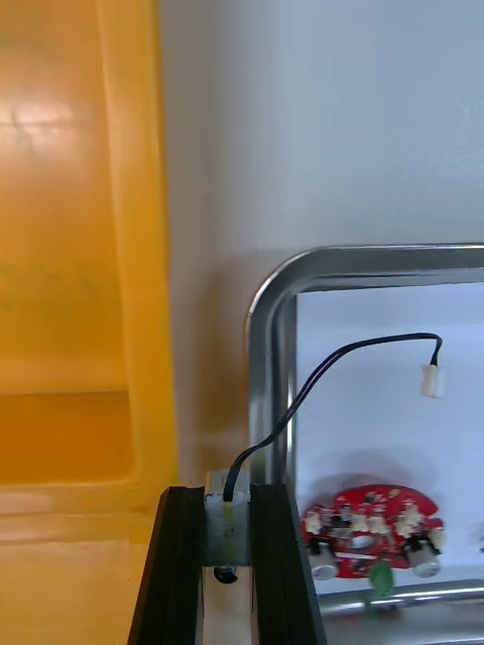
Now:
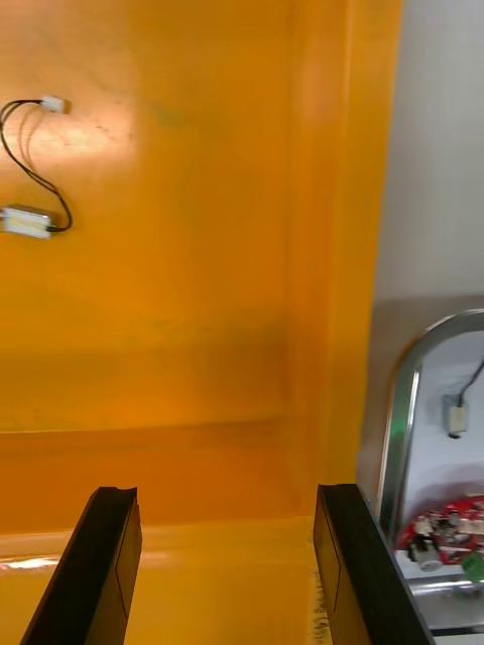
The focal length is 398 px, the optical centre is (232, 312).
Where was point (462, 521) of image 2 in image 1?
[355, 517]
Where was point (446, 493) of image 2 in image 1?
[342, 485]
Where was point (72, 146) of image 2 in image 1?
out of view
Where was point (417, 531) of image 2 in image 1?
[307, 530]
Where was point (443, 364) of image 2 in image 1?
[321, 328]
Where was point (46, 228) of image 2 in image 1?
out of view
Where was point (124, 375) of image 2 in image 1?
out of view
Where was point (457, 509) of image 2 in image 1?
[349, 502]
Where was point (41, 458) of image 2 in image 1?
out of view
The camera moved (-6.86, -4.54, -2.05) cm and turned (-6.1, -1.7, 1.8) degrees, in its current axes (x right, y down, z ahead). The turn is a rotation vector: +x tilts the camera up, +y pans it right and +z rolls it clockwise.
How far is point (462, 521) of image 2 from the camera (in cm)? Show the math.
Same point in image 1: (355, 517)
Lens distortion: small
Corrected for the turn = (355, 517) rotated by (6.1, 1.7, -1.8) degrees = (368, 464)
Disparity in x = 368 - 462 = -94 px
Pixels from centre = 368 - 232 = 136 px
Depth = (focal length * move right - pixels from centre * move ahead) / disparity = (398 * (-6.86) - 136 * (-2.05)) / (-94) = (-2730.28 - (-278.8)) / (-94) = -2451.48 / (-94) = 26.1 cm
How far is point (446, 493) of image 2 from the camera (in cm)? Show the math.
Same point in image 1: (342, 485)
Lens distortion: small
Corrected for the turn = (342, 485) rotated by (6.1, 1.7, -1.8) degrees = (355, 434)
Disparity in x = 355 - 446 = -91 px
Pixels from centre = 355 - 232 = 123 px
Depth = (focal length * move right - pixels from centre * move ahead) / disparity = (398 * (-6.86) - 123 * (-2.05)) / (-91) = (-2730.28 - (-252.15)) / (-91) = -2478.13 / (-91) = 27.2 cm
